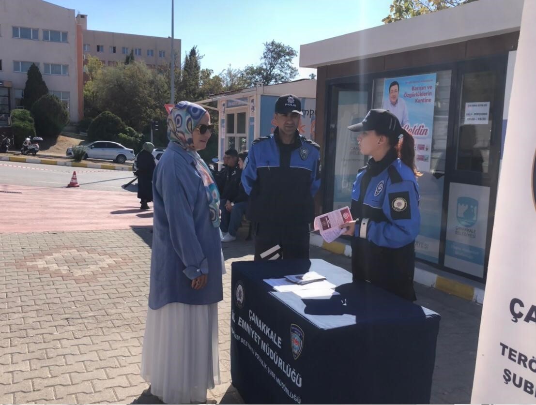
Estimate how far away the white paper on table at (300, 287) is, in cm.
279.9
